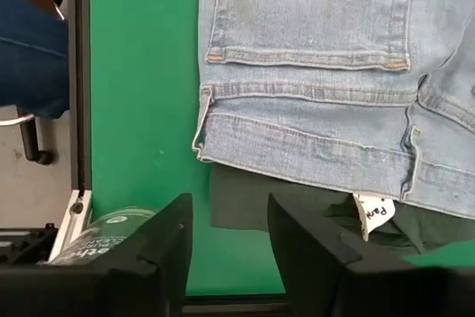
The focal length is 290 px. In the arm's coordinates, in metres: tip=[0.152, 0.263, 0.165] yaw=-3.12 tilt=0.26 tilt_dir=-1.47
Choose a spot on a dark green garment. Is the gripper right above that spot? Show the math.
Dark green garment: at (420, 229)
Where the gripper would land: (222, 164)
Error right in the picture ≈ 0.183 m
Error up in the picture ≈ -0.059 m
Picture right, in the arm's axes = (cos(yaw), sin(yaw)) = (cos(-3.12), sin(-3.12)) = (-1.000, -0.022)
Picture up, in the arm's axes = (-sin(yaw), cos(yaw)) = (0.022, -1.000)
Move = error right * picture right + error up * picture up = 0.183 * (-1.000, -0.022) + (-0.059) * (0.022, -1.000) = (-0.184, 0.055) m
Goal = tip + move = (0.152, 0.263) + (-0.184, 0.055) = (-0.032, 0.318) m
Length of the move = sqrt((-0.184)^2 + 0.055^2) = 0.192 m
Lined up (within 0.02 m)? 0.192 >= 0.02, so no
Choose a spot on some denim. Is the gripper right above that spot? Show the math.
Denim: at (344, 89)
Where the gripper would land: (222, 164)
Error right in the picture ≈ 0.099 m
Error up in the picture ≈ 0.065 m
Picture right, in the arm's axes = (cos(yaw), sin(yaw)) = (cos(-3.12), sin(-3.12)) = (-1.000, -0.022)
Picture up, in the arm's axes = (-sin(yaw), cos(yaw)) = (0.022, -1.000)
Move = error right * picture right + error up * picture up = 0.099 * (-1.000, -0.022) + 0.065 * (0.022, -1.000) = (-0.098, -0.067) m
Goal = tip + move = (0.152, 0.263) + (-0.098, -0.067) = (0.054, 0.196) m
Length of the move = sqrt((-0.098)^2 + (-0.067)^2) = 0.119 m
Lined up (within 0.02 m)? 0.119 >= 0.02, so no
